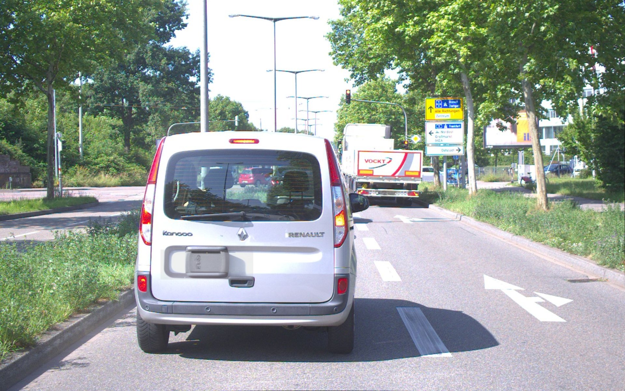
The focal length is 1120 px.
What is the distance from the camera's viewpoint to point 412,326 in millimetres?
10687

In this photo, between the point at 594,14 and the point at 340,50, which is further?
the point at 340,50

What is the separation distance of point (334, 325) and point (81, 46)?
4162cm

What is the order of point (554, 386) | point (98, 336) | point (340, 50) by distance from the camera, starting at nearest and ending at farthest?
point (554, 386), point (98, 336), point (340, 50)

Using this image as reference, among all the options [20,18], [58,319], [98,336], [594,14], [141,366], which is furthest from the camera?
[20,18]

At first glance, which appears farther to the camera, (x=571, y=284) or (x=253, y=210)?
(x=571, y=284)

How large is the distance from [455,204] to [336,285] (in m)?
30.9

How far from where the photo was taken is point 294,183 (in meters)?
9.76

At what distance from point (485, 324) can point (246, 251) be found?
369 cm

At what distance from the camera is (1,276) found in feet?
34.7

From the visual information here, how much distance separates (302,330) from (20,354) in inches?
79.3

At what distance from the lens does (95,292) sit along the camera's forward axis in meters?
10.5

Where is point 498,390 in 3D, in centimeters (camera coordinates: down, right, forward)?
(136, 129, 765)

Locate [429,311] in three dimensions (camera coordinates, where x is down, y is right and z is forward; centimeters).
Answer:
(126, 127, 1181)

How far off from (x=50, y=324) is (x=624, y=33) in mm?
23882

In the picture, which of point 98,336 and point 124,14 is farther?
point 124,14

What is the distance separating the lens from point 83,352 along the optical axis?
9089mm

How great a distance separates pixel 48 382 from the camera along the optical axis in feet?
25.3

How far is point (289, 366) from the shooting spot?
8.36 m

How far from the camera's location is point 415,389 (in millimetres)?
7621

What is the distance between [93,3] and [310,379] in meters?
40.2

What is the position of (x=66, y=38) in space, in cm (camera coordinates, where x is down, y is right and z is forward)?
(-632, -1016, 4650)

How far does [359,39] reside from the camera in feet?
193
